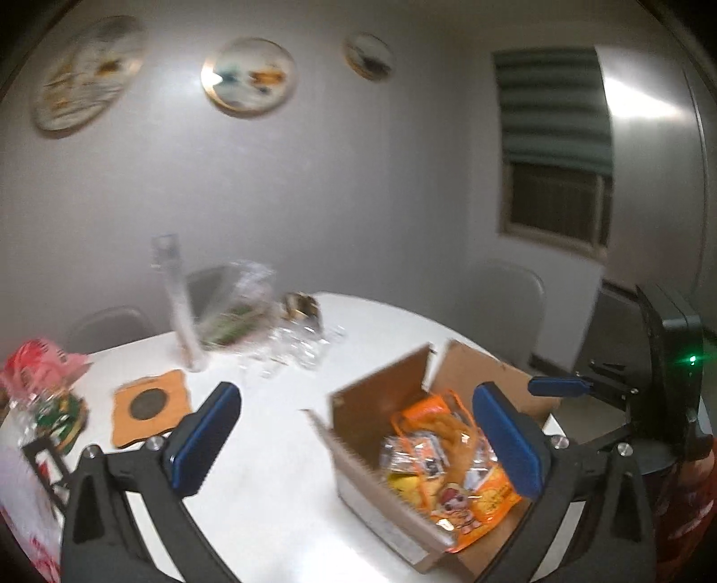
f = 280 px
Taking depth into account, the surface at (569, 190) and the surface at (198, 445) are 6.8 ft apart.
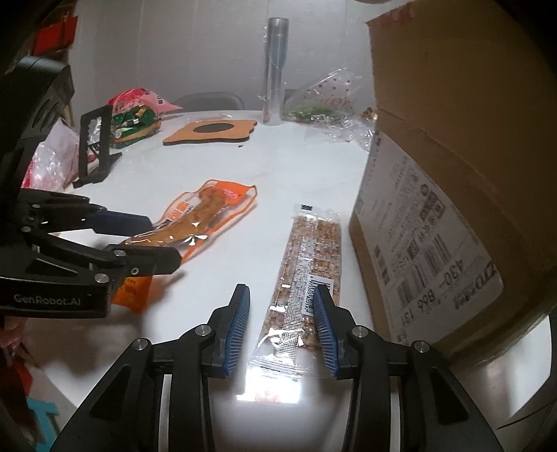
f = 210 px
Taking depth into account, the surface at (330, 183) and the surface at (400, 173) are 0.6 ft apart.
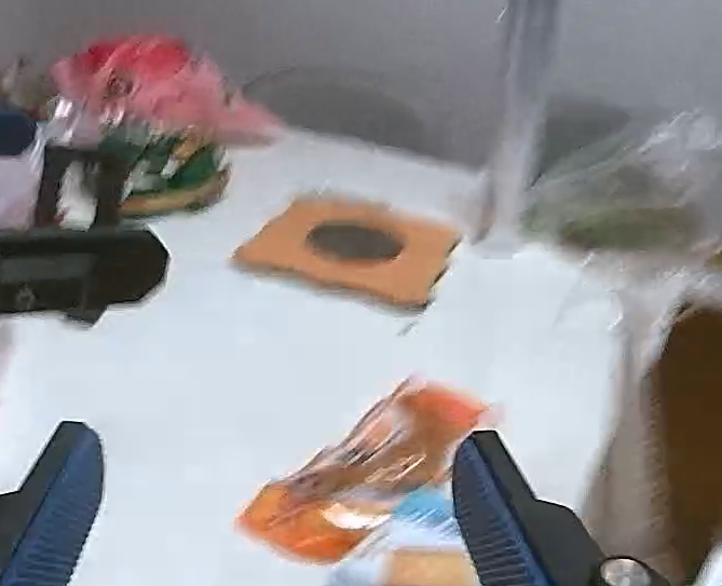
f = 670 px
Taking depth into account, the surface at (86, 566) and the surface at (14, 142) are 0.7 ft apart.
